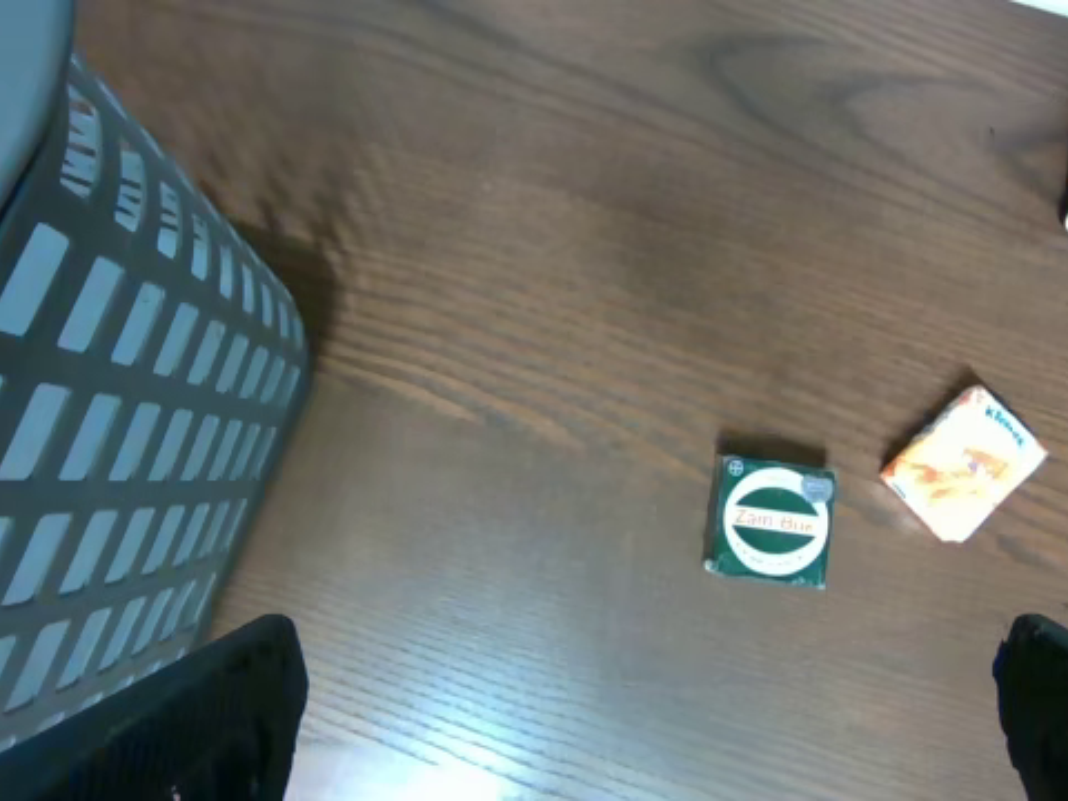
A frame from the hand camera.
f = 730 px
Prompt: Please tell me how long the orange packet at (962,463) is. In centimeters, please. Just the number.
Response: 7.9

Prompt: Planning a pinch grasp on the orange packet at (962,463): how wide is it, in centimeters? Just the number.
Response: 5.6

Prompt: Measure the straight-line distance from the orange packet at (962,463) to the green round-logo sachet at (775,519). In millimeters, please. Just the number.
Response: 108

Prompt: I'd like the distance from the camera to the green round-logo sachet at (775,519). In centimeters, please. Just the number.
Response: 38.4

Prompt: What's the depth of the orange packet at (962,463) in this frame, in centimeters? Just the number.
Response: 39.3

